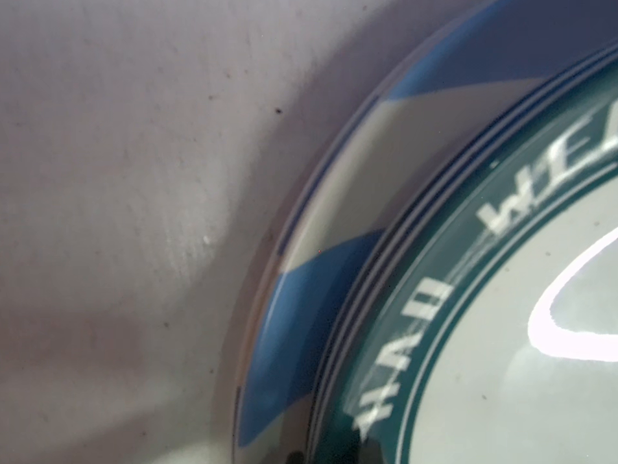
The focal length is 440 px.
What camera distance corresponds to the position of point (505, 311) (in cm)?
9.8

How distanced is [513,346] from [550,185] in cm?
3.9

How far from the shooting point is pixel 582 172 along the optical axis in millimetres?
82

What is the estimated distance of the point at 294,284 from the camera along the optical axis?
8.7cm

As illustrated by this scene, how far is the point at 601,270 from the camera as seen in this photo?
0.100 m

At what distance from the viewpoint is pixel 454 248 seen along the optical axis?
3.18 inches

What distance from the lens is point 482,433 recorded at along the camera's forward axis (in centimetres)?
10.5

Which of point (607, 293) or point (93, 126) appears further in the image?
point (607, 293)

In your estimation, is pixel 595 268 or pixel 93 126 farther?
pixel 595 268

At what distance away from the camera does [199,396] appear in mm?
101

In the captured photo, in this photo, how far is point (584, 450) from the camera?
0.114 meters

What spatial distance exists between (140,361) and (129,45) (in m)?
0.059

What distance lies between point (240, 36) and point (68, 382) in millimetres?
72

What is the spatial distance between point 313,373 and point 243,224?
33 mm

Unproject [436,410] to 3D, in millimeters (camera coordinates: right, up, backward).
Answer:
(29, -38, -101)

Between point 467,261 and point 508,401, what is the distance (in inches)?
1.66

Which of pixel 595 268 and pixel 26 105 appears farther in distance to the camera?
pixel 595 268

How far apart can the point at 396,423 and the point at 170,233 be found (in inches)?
2.43

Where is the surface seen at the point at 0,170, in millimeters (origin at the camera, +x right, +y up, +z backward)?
(-51, 9, -71)

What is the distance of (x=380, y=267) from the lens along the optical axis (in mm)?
82

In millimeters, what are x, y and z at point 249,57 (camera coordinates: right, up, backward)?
(-11, 31, -83)
